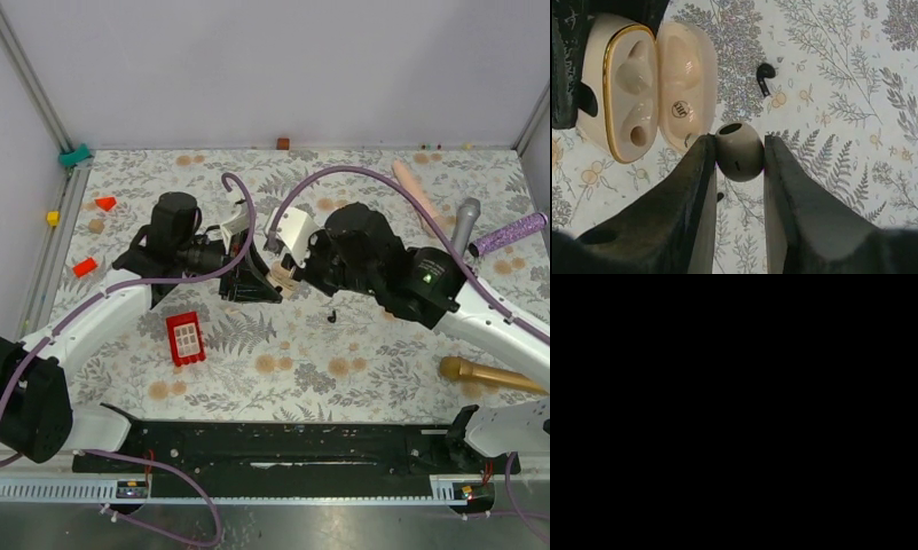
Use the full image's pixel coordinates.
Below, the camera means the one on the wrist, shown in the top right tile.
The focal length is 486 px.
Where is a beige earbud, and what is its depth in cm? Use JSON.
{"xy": [740, 150], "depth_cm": 14.2}
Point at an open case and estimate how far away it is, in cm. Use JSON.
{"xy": [626, 94], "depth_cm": 16.4}
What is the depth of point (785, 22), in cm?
47.0
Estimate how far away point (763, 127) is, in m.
0.451
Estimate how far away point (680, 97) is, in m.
0.175
